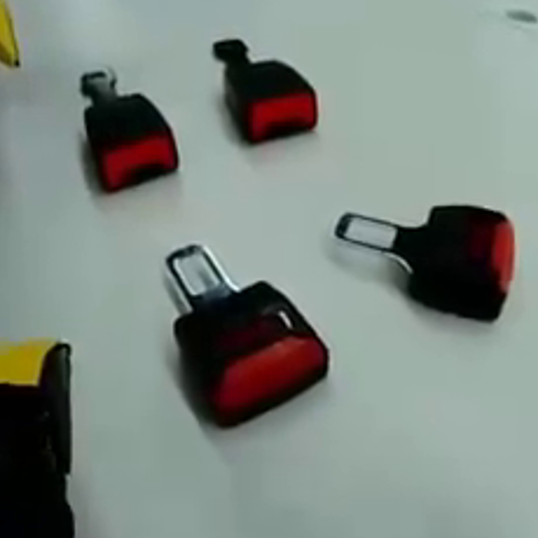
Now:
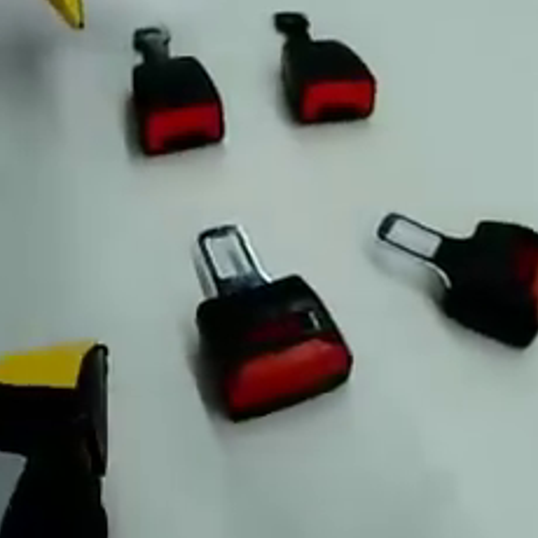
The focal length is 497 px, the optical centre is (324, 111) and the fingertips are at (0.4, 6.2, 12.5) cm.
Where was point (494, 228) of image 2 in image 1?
[446, 212]
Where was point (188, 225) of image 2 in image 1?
[154, 251]
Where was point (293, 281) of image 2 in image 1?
[261, 287]
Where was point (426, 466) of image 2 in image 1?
[418, 451]
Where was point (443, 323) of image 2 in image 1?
[410, 309]
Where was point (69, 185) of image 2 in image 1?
[37, 230]
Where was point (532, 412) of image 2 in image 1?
[510, 383]
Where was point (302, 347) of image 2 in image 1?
[278, 347]
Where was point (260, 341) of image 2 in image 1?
[237, 347]
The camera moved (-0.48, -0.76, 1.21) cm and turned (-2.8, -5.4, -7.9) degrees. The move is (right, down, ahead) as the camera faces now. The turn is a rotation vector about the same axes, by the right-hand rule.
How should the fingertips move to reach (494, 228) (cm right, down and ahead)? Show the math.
In image 1: (446, 212)
Lens distortion: too large to triangulate
Depth by eye ≈ 22.4 cm
Right of the camera ≈ 8.2 cm
Down from the camera ≈ 5.6 cm
From the fingertips = (right, down, depth) - fingertips = (8.2, 5.6, 22.4) - (0.4, 6.2, 12.5) = (7.8, -0.6, 9.9) cm
Between the fingers? no
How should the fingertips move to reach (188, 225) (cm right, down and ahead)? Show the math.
In image 1: (154, 251)
Lens distortion: too large to triangulate
Depth by eye ≈ 24.1 cm
Right of the camera ≈ -6.9 cm
Down from the camera ≈ 5.8 cm
From the fingertips = (right, down, depth) - fingertips = (-6.9, 5.8, 24.1) - (0.4, 6.2, 12.5) = (-7.3, -0.4, 11.6) cm
Between the fingers? no
